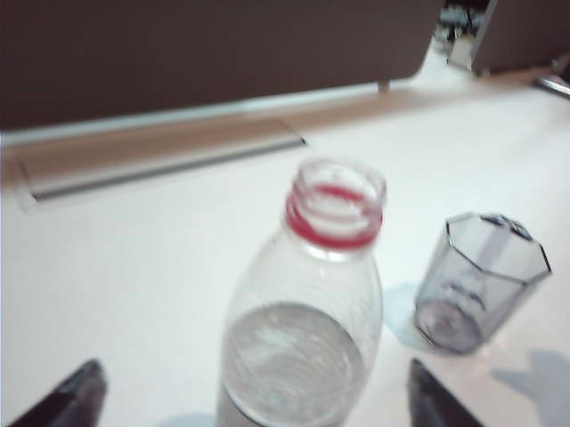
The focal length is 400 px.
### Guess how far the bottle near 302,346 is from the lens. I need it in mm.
Roughly 171mm from the viewpoint.

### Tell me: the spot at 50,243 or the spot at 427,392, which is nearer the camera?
The spot at 427,392 is nearer.

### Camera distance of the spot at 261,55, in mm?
Looks like 629mm.

